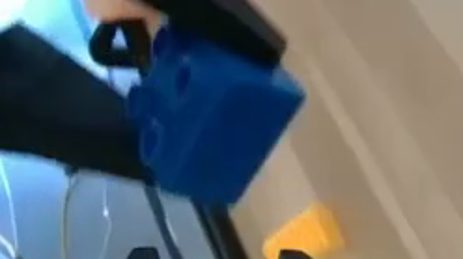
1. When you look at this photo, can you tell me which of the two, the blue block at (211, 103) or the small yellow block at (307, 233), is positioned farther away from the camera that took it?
The small yellow block
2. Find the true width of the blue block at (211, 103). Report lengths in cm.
3.4 centimetres
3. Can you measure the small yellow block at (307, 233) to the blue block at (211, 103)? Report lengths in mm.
345 millimetres
